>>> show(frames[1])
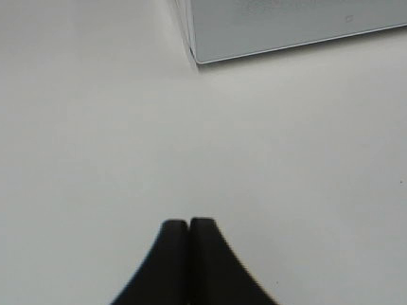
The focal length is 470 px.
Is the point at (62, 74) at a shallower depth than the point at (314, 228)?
no

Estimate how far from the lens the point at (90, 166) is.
approximately 0.439 metres

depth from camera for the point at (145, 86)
approximately 0.507 metres

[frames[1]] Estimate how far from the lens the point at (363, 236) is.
approximately 0.376 metres

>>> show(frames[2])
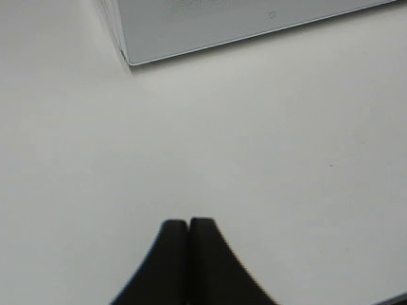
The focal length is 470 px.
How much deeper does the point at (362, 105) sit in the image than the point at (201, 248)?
approximately 0.395 metres

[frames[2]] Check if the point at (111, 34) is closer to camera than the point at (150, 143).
no

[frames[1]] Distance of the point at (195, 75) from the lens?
approximately 0.513 metres

